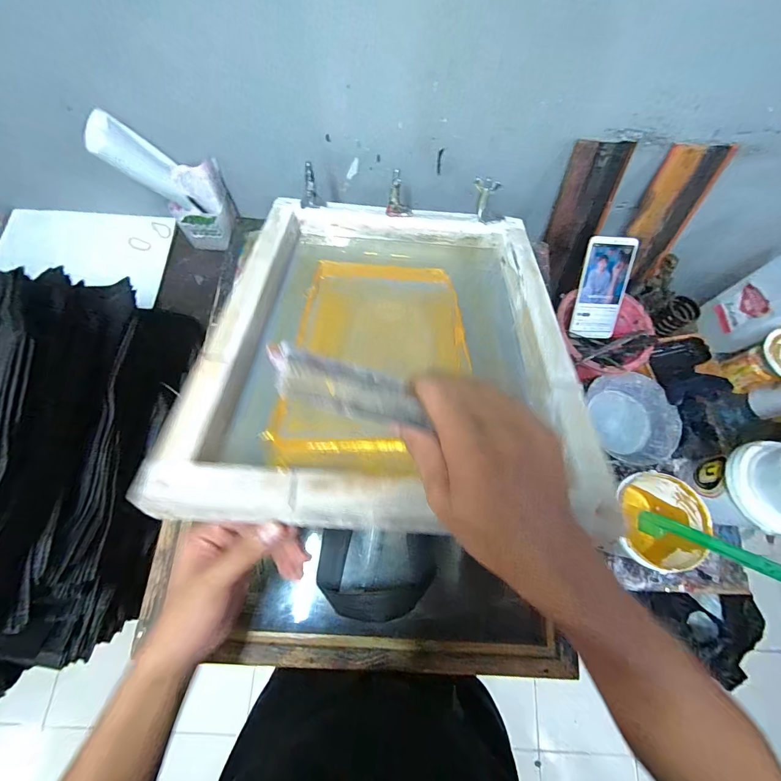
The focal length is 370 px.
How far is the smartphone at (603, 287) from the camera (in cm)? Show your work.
Edge pixels: (616, 237), (591, 339)
Real size parallel to the image plane ≈ 17.0 cm
Size in pixels = √((616 − 591)² + (339 − 237)²) = 105 px
Distance = focal length × real size ÷ size in pixels = 370 × 17.0 ÷ 105 = 59.9 cm
